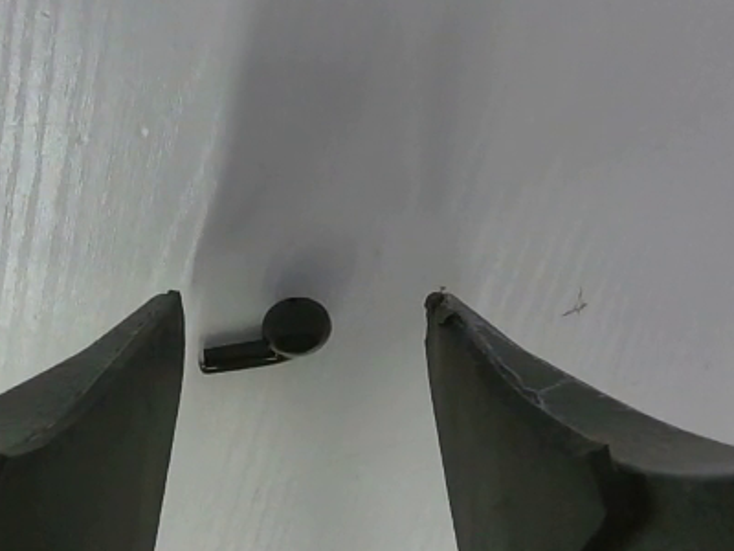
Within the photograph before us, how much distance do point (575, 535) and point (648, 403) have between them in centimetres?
13.5

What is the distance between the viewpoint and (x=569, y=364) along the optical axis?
0.186 metres

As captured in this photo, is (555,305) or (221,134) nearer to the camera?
(221,134)

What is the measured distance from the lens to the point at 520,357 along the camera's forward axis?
4.36 inches

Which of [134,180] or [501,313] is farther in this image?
[501,313]

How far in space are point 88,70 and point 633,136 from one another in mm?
121

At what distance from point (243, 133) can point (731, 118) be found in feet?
0.364

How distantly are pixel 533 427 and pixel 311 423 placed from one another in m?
0.105

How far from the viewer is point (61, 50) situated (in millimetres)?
140

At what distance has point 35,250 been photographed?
0.155 m

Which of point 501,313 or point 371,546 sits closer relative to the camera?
point 501,313

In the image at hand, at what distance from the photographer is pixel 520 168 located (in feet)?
0.539

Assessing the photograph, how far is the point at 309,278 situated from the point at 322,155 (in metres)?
0.029

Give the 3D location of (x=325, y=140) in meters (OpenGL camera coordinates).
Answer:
(-0.009, 0.030, -0.155)

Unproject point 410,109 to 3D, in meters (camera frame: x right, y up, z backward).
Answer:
(0.009, 0.036, -0.155)

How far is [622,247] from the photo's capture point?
0.176m

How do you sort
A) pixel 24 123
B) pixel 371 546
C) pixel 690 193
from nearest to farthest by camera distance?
pixel 24 123 → pixel 690 193 → pixel 371 546

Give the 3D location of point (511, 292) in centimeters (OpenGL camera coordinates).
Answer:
(3.4, -0.4, -17.6)

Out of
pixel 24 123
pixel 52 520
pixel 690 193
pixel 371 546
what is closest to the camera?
pixel 52 520

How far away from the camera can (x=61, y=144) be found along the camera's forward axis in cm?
14.7

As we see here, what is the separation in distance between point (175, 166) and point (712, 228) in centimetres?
12.8

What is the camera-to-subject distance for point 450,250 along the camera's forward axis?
0.170m

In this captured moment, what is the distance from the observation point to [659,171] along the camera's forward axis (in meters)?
0.170
